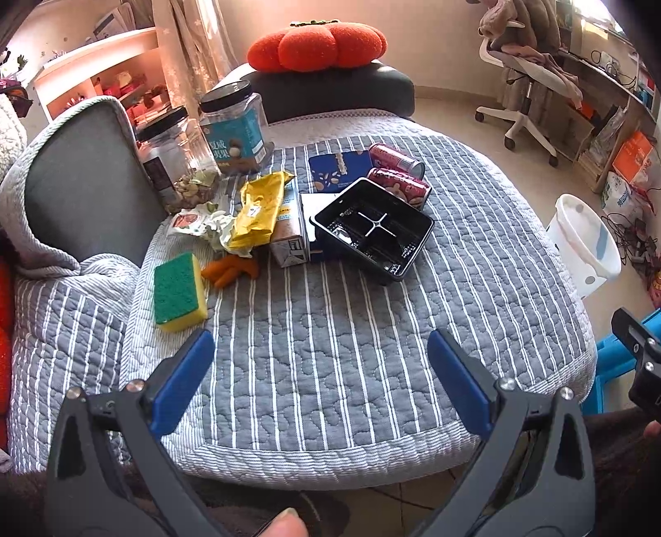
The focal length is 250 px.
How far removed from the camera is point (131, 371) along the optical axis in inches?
8.47

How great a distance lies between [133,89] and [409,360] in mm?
1721

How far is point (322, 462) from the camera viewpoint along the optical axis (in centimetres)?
17.6

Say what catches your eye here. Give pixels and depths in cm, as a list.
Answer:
- yellow wrapper (260, 211): 27.8 cm
- dark blue packet (339, 172): 35.7 cm
- green-and-yellow sponge (179, 292): 25.6 cm
- black divided tray (372, 229): 27.9 cm
- desk (331, 331): 25.1 cm
- small drink carton (290, 236): 26.4 cm

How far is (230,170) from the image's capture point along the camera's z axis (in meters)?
0.427

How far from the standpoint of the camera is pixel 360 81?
499mm

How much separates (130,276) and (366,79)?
629mm

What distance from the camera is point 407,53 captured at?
112.9cm

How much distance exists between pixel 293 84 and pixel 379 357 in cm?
59.4

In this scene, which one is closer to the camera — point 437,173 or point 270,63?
point 437,173

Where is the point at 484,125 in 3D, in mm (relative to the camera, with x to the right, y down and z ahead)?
(965, -782, 1099)

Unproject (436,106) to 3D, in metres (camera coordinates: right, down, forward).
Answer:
(0.725, -0.942, 1.237)

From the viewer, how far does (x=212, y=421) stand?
198mm

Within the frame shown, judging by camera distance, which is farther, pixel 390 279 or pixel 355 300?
pixel 355 300

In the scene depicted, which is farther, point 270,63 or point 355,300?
point 270,63

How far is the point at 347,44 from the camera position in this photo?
1.324 ft

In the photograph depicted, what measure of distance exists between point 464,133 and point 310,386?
1.343 metres

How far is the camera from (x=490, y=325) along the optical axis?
23.0 centimetres
